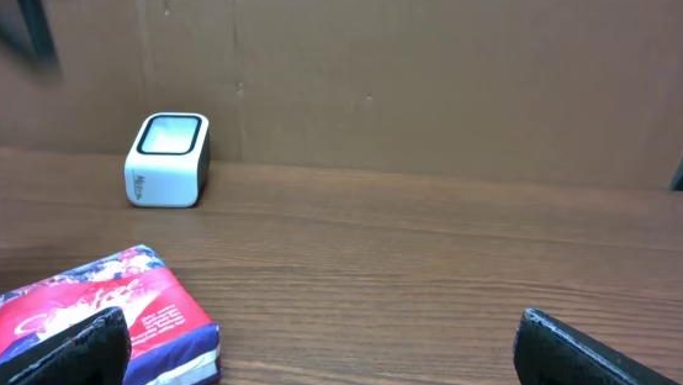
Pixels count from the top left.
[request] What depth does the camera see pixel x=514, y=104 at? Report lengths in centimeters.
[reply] Approximately 59.5 cm.
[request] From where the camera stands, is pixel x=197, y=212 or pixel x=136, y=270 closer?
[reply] Pixel x=136, y=270, by the look of it.
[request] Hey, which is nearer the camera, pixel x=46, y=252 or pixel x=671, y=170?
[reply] I'd say pixel x=46, y=252.
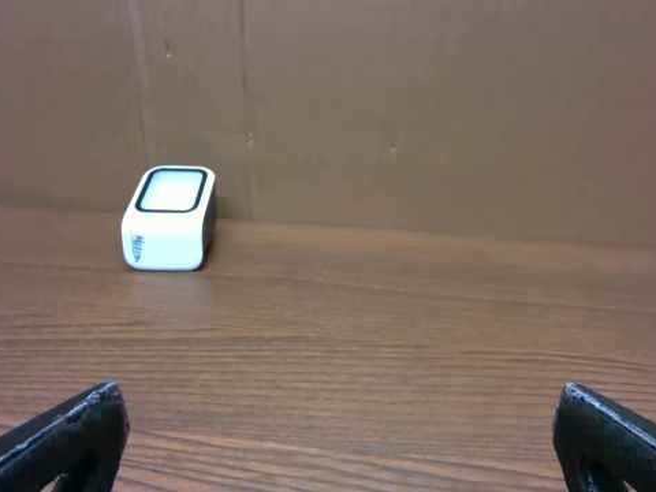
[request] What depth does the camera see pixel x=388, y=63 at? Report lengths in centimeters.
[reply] Approximately 54.6 cm.
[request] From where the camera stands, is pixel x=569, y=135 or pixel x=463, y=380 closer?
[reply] Pixel x=463, y=380, by the look of it.
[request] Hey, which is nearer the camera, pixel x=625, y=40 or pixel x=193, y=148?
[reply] I'd say pixel x=625, y=40.
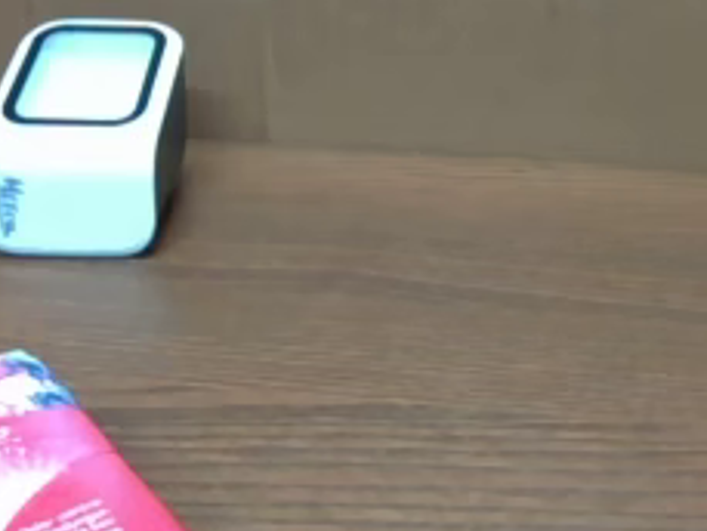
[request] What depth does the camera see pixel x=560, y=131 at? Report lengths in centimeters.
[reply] Approximately 62.4 cm.
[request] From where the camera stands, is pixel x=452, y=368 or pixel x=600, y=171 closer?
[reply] Pixel x=452, y=368, by the look of it.
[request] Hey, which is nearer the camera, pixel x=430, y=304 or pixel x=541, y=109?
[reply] I'd say pixel x=430, y=304.
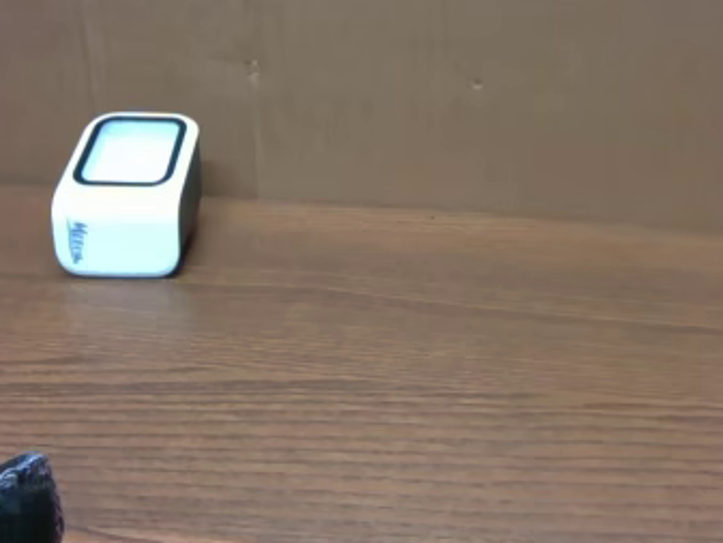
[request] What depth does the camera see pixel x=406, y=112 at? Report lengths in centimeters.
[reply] Approximately 60.4 cm.
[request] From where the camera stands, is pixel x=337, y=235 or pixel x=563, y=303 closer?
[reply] Pixel x=563, y=303, by the look of it.
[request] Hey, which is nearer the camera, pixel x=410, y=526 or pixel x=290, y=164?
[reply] I'd say pixel x=410, y=526.
